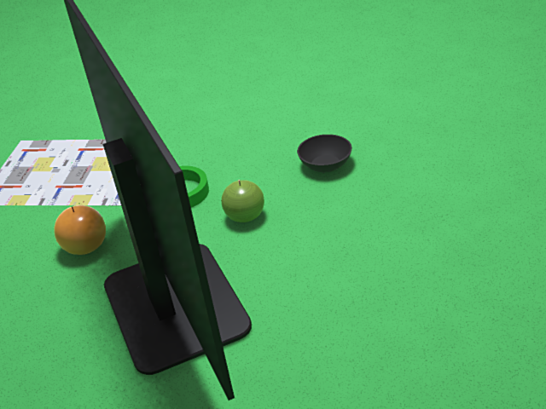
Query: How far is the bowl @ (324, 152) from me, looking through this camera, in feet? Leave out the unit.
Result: 4.4
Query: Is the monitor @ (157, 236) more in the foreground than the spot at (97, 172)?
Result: Yes
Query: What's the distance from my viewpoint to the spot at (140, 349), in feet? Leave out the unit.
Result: 3.4
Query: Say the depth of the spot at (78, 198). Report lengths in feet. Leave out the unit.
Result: 4.4
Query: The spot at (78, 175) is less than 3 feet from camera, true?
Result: No
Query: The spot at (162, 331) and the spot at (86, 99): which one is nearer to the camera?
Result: spot at (162, 331)
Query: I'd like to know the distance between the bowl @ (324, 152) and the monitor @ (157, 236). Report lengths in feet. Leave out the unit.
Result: 1.6
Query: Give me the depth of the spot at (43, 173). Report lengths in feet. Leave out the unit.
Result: 4.6
